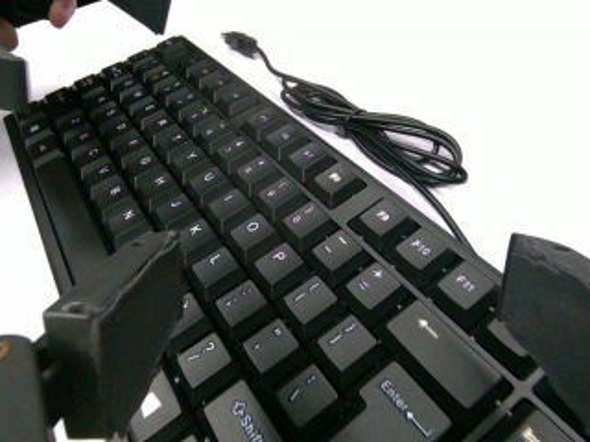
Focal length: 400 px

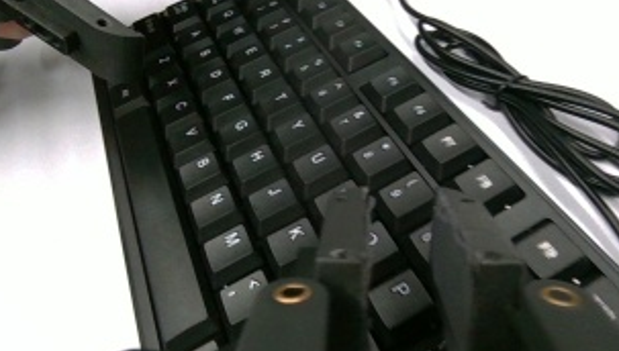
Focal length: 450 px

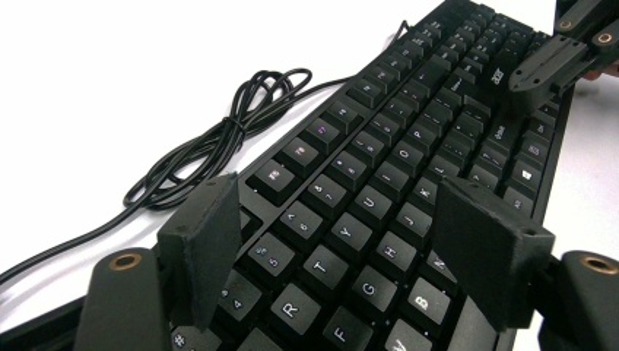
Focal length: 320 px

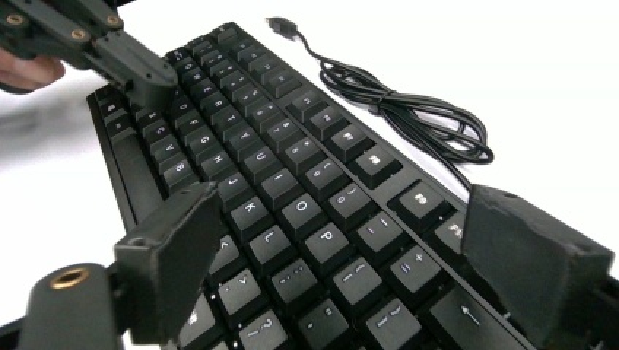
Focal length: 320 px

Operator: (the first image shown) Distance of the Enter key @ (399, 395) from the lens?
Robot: 4.3 inches.
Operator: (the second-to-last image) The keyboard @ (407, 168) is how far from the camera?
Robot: 6.3 inches.
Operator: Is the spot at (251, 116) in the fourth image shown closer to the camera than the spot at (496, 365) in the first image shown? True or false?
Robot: False.
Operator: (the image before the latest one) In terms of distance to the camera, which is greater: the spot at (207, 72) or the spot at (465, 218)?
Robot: The spot at (207, 72).
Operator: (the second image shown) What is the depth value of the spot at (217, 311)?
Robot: 5.4 inches.
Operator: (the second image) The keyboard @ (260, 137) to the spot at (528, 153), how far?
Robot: 4.0 inches.
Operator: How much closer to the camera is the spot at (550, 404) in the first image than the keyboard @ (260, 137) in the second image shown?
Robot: 2.7 inches.
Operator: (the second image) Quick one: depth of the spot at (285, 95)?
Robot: 7.2 inches.
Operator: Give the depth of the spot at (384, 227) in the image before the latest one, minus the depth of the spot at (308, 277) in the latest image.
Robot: 0.9 inches.
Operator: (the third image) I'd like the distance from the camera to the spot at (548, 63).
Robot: 6.8 inches.
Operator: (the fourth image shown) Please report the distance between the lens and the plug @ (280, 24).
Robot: 10.4 inches.
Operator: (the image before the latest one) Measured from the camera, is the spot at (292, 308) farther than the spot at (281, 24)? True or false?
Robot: False.
